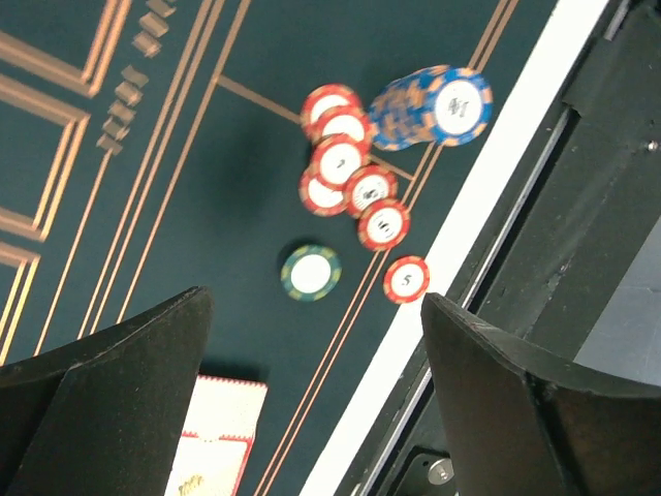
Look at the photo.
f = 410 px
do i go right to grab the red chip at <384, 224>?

yes

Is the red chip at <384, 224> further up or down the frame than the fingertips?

In the frame, the red chip at <384, 224> appears further up.

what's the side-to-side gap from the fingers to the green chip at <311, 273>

Around 0.8cm to the left.

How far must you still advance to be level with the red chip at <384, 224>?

The red chip at <384, 224>: 12.1cm.

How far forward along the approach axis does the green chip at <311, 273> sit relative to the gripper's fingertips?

8.6cm ahead.

